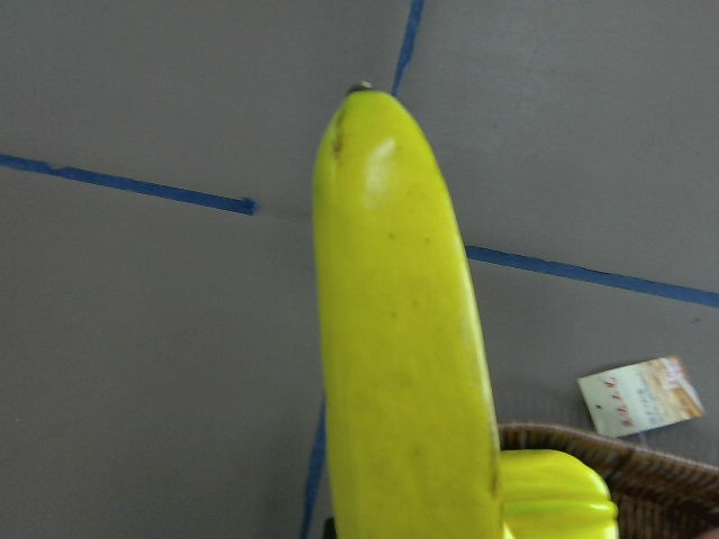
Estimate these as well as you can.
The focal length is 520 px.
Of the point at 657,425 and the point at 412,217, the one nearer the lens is the point at 412,217.
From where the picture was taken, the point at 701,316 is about 37 centimetres away.
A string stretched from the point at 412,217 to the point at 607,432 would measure 30 centimetres.
